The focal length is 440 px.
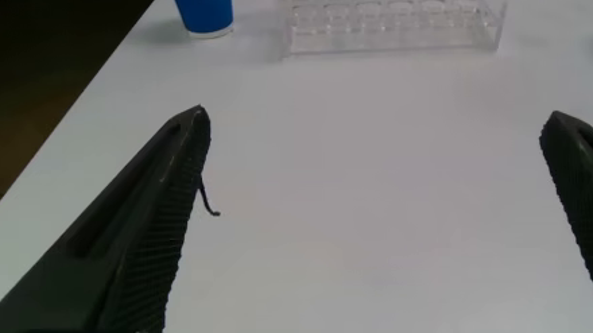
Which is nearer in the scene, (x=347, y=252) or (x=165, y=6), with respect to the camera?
(x=347, y=252)

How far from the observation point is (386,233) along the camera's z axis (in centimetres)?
29.7

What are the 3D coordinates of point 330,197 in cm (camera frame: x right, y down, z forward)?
(2.6, 2.3, 32.5)

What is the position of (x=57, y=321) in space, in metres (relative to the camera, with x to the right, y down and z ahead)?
(-0.034, 0.022, 0.066)

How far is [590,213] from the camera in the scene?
3.51 inches

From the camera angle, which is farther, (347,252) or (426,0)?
(426,0)

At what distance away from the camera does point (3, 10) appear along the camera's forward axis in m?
2.62

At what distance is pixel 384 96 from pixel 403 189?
119mm

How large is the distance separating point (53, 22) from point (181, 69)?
2428 mm

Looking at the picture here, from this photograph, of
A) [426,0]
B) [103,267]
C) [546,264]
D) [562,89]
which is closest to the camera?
[103,267]

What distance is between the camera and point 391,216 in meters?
0.31

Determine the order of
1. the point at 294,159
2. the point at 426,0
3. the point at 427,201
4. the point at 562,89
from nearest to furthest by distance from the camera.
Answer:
the point at 427,201, the point at 294,159, the point at 562,89, the point at 426,0

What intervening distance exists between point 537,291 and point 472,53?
27.8cm

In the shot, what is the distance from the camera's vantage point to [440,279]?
0.881 feet

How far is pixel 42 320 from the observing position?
66 mm

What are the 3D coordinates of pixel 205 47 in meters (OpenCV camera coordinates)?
(-0.104, -0.138, 0.508)

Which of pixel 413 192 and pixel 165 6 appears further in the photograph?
pixel 165 6

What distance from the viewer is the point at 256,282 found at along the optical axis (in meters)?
0.28

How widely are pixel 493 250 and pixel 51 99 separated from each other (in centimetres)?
205.2

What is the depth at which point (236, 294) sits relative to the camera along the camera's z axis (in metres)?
0.28

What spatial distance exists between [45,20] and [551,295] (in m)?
2.84

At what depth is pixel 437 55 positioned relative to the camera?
0.45 meters

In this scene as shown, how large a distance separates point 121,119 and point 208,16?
0.16 meters
